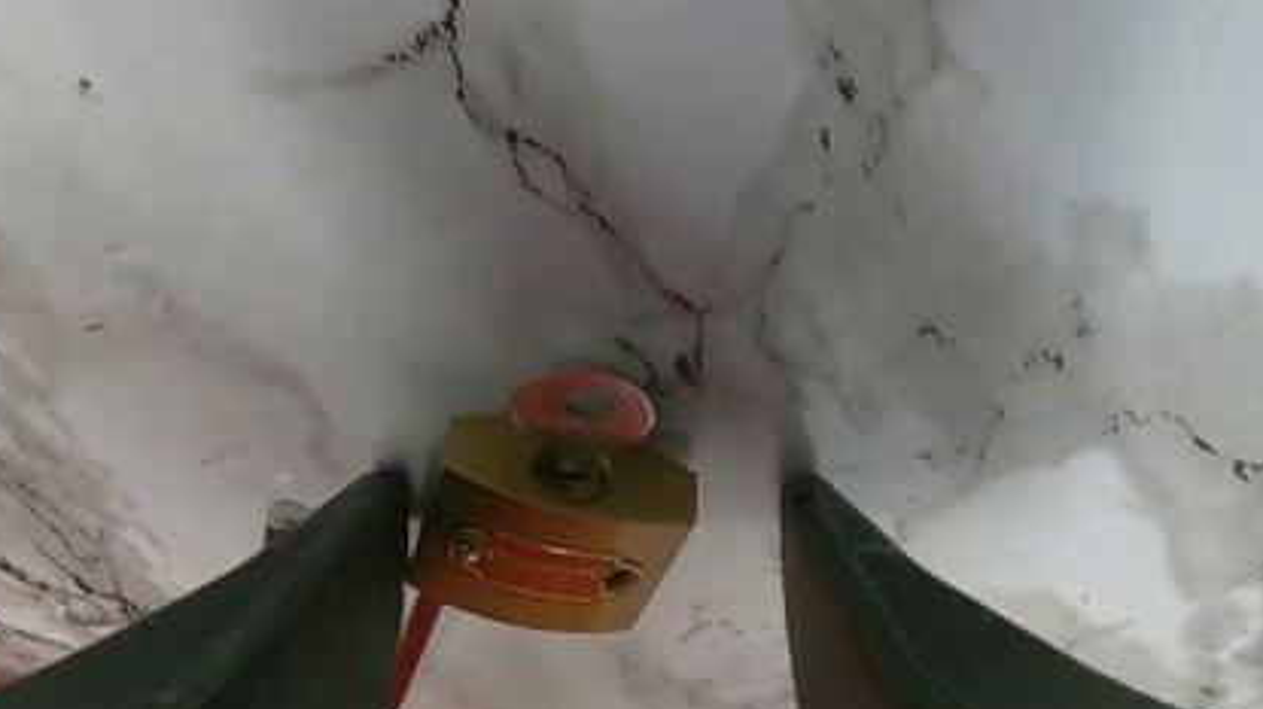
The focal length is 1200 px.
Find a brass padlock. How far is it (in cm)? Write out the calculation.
Location: (561, 518)
Edges: (442, 464), (686, 538)
Size in the image = √((686 − 442)² + (538 − 464)²) = 255 px
Real size ≈ 2.9 cm
Distance = focal length × real size ÷ size in the image = 1200 × 2.9 ÷ 255 = 13.6 cm
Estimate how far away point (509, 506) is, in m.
0.132
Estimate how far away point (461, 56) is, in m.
0.103
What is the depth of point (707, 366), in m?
0.132
